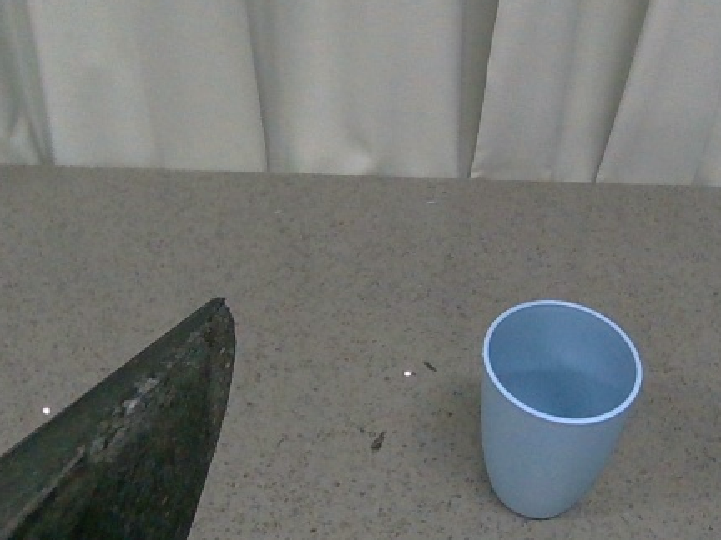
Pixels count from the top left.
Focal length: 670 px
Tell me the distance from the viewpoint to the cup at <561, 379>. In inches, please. 15.0 in.
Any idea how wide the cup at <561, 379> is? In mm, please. 71 mm.
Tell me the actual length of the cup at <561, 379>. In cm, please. 11.0 cm.
